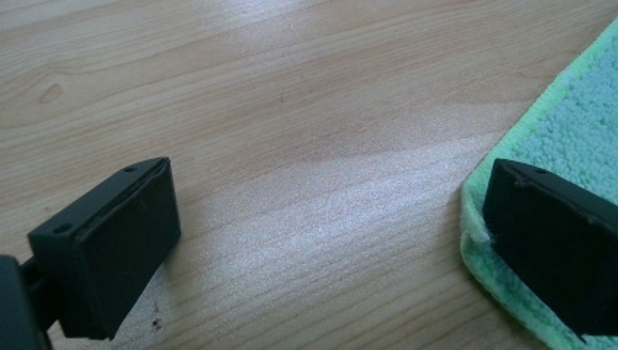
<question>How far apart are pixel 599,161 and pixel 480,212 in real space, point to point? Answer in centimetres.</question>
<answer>Best guess: 4.3cm.</answer>
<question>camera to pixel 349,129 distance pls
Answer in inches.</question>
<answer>Roughly 4.4in.</answer>
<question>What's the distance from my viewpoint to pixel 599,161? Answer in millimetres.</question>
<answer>It's 95mm away.</answer>
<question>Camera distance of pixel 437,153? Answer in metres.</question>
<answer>The depth is 0.109m.</answer>
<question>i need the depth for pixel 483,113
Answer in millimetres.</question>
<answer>It's 116mm away.</answer>
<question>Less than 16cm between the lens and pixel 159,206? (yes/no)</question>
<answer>yes</answer>
